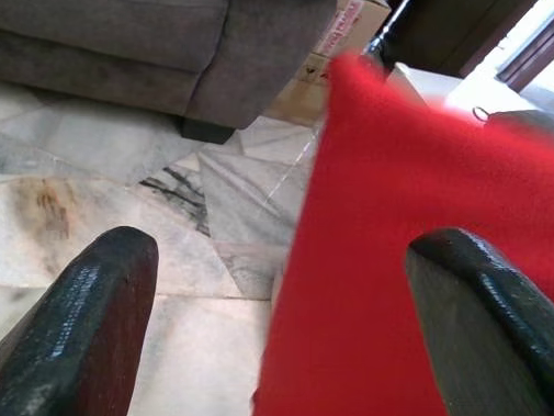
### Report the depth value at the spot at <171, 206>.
0.970 m or so.

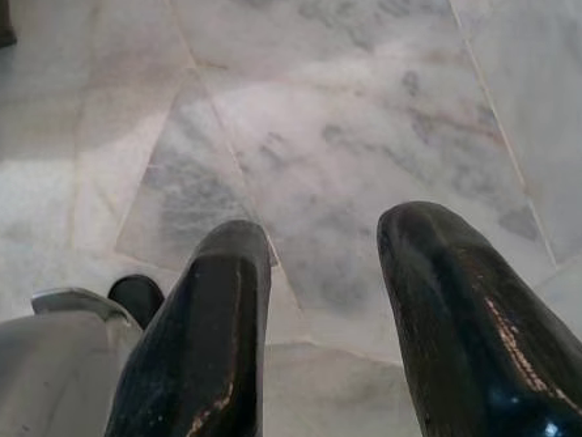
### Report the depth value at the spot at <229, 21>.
0.613 m or so.

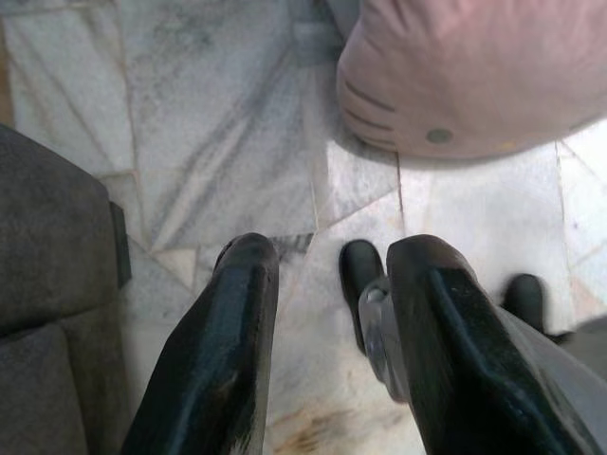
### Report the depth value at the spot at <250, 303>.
0.066 m or so.

